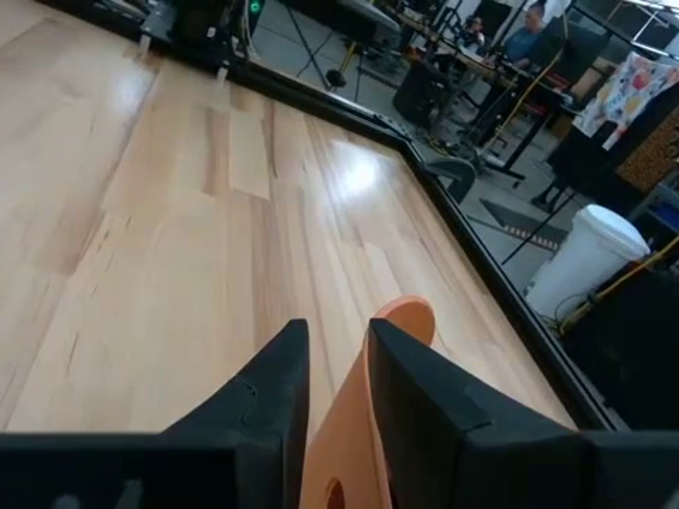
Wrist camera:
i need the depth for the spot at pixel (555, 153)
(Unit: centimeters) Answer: 471.1 centimeters, roughly.
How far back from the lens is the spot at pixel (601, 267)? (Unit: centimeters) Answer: I'd estimate 257.0 centimeters.
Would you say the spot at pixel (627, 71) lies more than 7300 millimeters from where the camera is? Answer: no
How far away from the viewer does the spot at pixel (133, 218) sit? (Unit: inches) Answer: That's 12.1 inches.
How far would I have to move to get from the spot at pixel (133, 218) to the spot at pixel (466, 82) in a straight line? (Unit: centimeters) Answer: I get 505.3 centimeters.
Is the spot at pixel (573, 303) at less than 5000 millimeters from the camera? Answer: yes
